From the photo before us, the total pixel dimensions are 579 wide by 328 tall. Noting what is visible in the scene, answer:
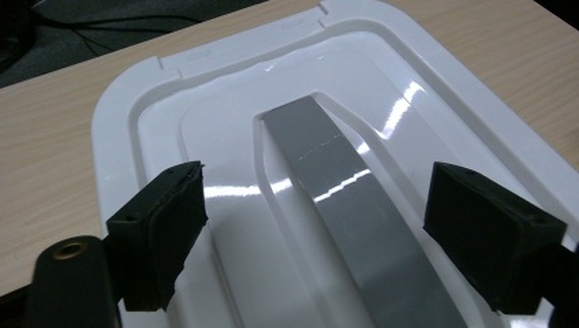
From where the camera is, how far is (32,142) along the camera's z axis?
288 millimetres

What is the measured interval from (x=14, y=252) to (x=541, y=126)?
0.479 metres

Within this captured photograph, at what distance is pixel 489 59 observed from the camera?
324mm

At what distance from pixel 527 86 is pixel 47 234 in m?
0.474

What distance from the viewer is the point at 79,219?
250mm

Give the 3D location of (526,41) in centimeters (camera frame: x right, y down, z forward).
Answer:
(27.0, -14.0, 33.5)

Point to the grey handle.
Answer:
(355, 205)

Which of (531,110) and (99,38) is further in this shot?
(99,38)

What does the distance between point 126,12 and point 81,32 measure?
0.705 feet

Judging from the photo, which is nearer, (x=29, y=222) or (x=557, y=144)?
(x=29, y=222)

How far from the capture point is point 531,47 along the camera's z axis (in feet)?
1.086

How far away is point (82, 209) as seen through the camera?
0.254 m

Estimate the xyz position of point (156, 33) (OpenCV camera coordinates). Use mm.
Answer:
(-594, -583, 1313)

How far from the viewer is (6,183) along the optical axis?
0.268 m

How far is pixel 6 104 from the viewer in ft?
1.023

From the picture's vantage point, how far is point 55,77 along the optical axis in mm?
329
